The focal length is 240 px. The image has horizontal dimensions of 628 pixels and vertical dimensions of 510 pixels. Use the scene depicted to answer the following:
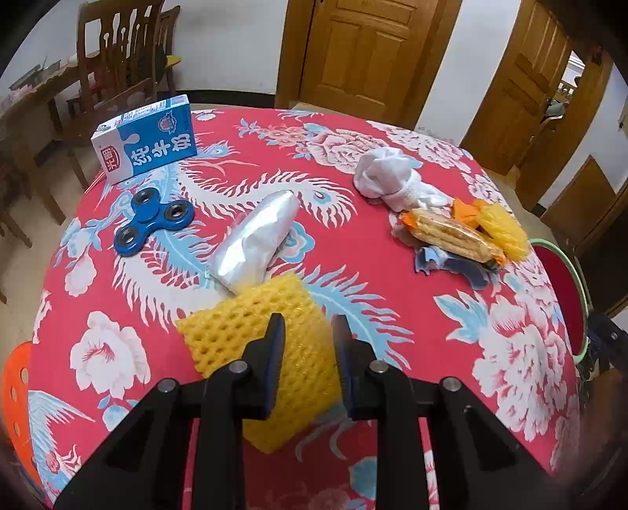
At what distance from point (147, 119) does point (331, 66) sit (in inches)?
69.78

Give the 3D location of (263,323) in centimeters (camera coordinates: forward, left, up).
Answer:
(12.0, 2.4, -3.3)

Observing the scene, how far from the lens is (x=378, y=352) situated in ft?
0.453

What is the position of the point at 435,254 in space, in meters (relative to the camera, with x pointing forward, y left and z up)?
(0.165, -0.093, 0.004)

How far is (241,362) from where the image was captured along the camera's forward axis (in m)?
0.077

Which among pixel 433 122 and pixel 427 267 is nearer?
pixel 427 267

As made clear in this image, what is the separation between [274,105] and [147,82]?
40.29 inches

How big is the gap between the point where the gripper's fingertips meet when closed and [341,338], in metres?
0.035

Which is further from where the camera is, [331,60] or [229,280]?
[331,60]

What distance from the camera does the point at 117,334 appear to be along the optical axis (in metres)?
0.115

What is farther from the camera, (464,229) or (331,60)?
(331,60)

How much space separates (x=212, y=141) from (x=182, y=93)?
196.1cm

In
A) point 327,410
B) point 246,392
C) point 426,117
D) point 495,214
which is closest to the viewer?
point 246,392

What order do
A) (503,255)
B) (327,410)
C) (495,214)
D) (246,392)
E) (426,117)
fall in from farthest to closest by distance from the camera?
(426,117), (495,214), (503,255), (327,410), (246,392)

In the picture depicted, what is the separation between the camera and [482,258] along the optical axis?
15.0 cm

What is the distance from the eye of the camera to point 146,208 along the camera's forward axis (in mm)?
161

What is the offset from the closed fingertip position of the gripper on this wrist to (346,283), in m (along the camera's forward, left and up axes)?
(0.032, -0.025, 0.019)

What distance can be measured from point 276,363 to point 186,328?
5.7 cm

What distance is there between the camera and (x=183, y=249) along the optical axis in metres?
0.158

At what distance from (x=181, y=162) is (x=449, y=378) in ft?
0.910

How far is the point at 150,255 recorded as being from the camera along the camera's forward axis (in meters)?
0.150

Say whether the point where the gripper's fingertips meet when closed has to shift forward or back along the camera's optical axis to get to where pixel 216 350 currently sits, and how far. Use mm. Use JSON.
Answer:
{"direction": "back", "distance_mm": 23}

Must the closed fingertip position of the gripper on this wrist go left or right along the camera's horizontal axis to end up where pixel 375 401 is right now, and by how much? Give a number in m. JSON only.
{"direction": "right", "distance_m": 0.021}

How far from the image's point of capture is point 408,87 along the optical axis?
1277 millimetres

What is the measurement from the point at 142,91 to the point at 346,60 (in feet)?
4.452

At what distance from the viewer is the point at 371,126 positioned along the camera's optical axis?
0.319 m

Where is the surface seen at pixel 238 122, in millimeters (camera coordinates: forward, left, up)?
(273, 96, 182)
